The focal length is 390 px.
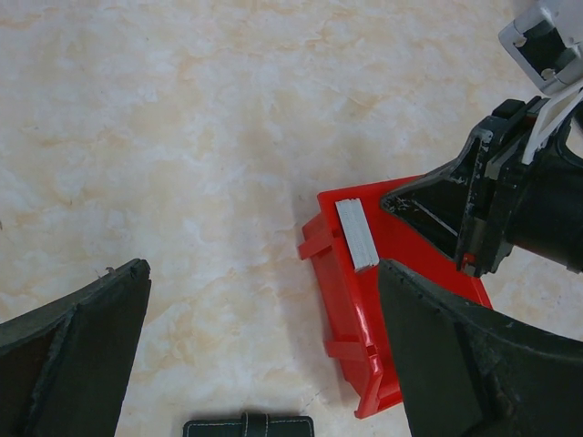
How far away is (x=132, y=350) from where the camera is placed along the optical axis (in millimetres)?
127

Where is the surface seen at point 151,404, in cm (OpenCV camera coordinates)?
(-11.0, 14.7, 30.1)

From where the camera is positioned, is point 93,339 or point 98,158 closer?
point 93,339

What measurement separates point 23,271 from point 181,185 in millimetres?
148

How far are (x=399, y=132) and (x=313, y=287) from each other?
209 mm

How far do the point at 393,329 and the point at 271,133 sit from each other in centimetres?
30.2

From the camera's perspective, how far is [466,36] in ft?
1.766

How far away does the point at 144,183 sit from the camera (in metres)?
0.349

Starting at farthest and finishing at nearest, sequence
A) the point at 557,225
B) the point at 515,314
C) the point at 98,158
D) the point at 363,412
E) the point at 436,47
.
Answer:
the point at 436,47, the point at 515,314, the point at 98,158, the point at 363,412, the point at 557,225

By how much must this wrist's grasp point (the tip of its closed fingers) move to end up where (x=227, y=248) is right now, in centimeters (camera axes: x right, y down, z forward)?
(-4.8, 0.8, 20.7)

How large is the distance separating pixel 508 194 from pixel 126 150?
0.998 ft

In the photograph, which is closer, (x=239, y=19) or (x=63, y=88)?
(x=63, y=88)

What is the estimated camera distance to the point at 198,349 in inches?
12.73

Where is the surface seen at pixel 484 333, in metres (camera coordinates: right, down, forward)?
(0.041, 0.024, 0.086)

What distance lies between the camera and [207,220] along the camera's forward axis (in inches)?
14.06

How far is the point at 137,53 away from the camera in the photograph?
38.4 centimetres

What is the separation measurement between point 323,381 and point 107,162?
0.902ft

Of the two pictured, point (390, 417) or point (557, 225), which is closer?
point (557, 225)

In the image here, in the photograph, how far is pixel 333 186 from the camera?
40.9cm

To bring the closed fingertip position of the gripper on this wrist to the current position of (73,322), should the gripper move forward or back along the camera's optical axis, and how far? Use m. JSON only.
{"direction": "back", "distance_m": 0.061}

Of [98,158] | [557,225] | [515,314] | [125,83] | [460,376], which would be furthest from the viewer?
[515,314]

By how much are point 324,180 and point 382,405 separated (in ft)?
0.694

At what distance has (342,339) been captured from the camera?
0.333 meters

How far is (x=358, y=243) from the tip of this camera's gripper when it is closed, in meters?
0.164

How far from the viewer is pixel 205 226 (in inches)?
13.97

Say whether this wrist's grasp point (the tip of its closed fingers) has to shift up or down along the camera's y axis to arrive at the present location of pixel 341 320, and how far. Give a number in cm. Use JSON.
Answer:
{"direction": "down", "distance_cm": 6.8}

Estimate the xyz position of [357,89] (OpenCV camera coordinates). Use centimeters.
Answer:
(7.5, -14.7, 45.6)
